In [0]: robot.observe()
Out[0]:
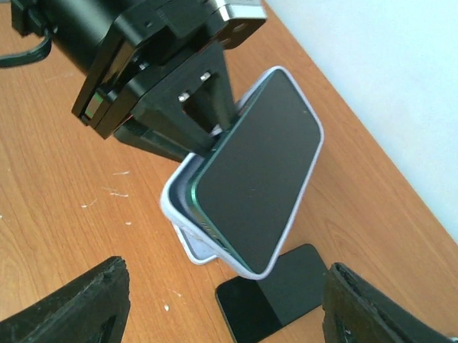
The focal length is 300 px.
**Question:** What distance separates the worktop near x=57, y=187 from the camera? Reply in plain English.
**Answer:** From the lens, the worktop near x=57, y=187 is about 34.5 centimeters away.

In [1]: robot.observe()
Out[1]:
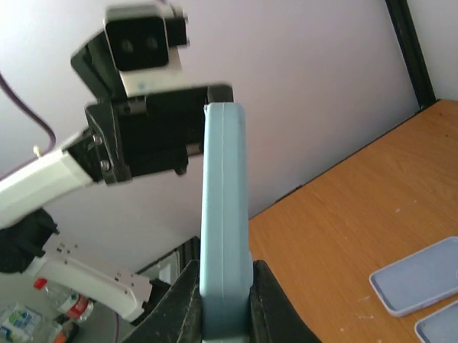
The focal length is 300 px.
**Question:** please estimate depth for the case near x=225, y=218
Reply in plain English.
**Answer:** The case near x=225, y=218 is at a depth of 8.0 centimeters.

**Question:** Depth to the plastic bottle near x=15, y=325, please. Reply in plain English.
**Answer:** The range from the camera to the plastic bottle near x=15, y=325 is 77.1 centimeters.

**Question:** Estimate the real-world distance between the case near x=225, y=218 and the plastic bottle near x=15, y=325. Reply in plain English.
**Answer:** The Euclidean distance from the case near x=225, y=218 to the plastic bottle near x=15, y=325 measures 97.1 centimeters.

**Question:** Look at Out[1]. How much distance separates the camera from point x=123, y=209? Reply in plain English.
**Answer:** Relative to the camera, point x=123, y=209 sits at a depth of 81.4 centimeters.

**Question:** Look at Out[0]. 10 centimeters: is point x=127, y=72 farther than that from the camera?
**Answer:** yes

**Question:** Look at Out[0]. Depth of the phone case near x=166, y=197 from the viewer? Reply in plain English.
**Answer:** The z-distance from the camera to the phone case near x=166, y=197 is 15.6 centimeters.

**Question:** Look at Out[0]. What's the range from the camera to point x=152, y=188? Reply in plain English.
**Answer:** Looking through the camera, point x=152, y=188 is about 37.8 centimeters away.

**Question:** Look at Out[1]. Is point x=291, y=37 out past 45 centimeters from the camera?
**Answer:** yes

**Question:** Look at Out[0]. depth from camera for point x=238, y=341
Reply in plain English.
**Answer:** The depth of point x=238, y=341 is 31.6 centimeters.

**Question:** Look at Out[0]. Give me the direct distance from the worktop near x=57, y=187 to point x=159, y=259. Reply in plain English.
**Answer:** The real-world distance between the worktop near x=57, y=187 and point x=159, y=259 is approximately 14.7 centimeters.

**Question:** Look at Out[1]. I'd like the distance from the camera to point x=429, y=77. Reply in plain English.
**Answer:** The z-distance from the camera to point x=429, y=77 is 75.1 centimeters.

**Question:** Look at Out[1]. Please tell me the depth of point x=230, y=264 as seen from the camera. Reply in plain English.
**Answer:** In camera coordinates, point x=230, y=264 has a depth of 7.4 centimeters.

